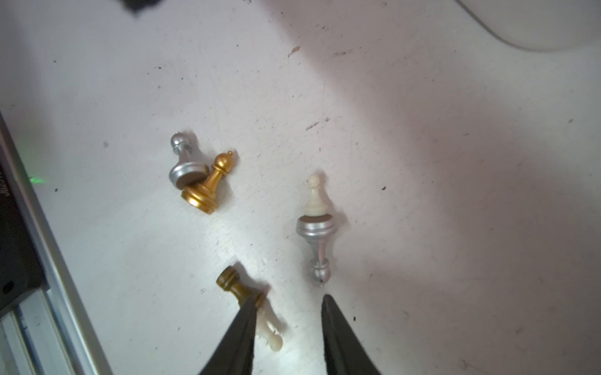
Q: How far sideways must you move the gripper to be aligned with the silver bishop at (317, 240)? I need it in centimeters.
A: right 1.5 cm
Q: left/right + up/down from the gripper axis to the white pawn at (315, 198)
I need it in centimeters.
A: right 1.5 cm / up 2.2 cm
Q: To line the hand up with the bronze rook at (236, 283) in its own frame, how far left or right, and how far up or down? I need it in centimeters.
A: left 3.6 cm / down 2.5 cm
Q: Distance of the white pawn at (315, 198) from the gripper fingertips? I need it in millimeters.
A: roughly 60 mm
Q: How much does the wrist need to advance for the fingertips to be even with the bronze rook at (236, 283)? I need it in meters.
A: roughly 0.032 m
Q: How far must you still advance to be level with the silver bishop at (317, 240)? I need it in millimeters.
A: roughly 35 mm
